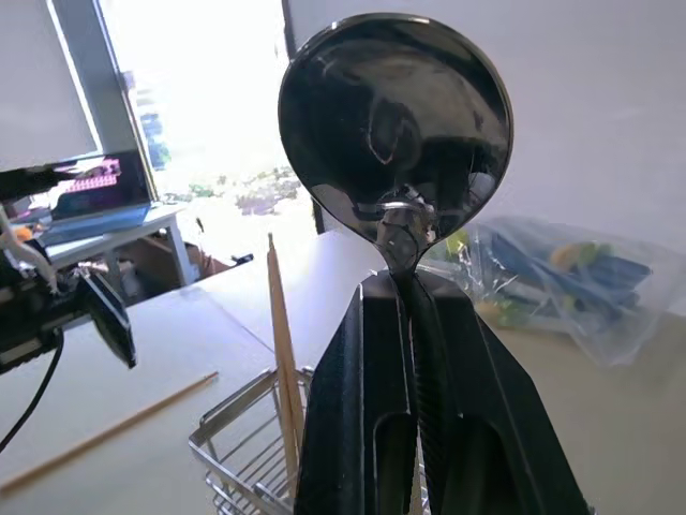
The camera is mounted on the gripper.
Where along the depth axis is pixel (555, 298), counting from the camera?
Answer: That's 490 mm.
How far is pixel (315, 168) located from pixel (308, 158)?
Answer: Just about 3 mm.
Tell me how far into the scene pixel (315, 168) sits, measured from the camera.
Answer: The depth is 107 mm.
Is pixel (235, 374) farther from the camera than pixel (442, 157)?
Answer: Yes.
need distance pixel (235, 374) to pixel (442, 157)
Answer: I get 503 mm.
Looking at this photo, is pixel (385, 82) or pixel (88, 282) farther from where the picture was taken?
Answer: Pixel (88, 282) is further.
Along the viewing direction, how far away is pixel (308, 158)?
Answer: 106 mm from the camera.
